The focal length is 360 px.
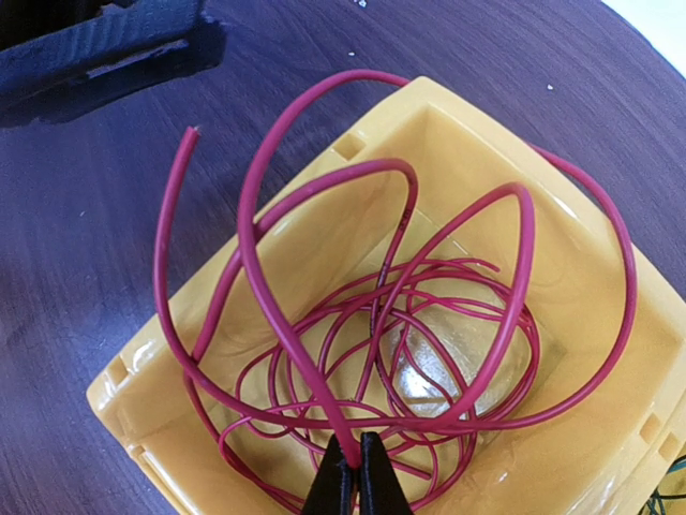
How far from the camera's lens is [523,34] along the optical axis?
7.61 inches

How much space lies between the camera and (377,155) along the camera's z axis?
0.312 ft

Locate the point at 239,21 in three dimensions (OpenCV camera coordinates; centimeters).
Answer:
(-8.0, -17.2, 22.2)

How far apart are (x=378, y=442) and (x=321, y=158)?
0.07m

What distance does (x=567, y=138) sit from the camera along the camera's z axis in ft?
0.56

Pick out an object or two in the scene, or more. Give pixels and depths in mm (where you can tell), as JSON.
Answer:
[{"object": "bin", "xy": [482, 150], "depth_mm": 92}, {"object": "red cable", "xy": [286, 339]}]

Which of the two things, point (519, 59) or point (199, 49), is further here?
point (519, 59)

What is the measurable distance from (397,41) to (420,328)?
0.17 m

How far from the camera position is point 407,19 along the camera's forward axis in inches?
8.05

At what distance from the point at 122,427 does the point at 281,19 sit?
25.5 centimetres

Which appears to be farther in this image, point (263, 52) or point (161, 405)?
point (263, 52)

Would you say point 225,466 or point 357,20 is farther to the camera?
point 357,20

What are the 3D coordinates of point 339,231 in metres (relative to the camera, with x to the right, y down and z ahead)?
(-0.003, -0.008, 0.114)

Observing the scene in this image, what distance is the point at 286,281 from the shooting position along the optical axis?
0.368 feet

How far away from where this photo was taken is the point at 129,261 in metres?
0.18

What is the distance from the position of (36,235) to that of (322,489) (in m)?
0.27

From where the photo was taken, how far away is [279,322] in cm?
7.0

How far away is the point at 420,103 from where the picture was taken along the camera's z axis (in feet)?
0.30
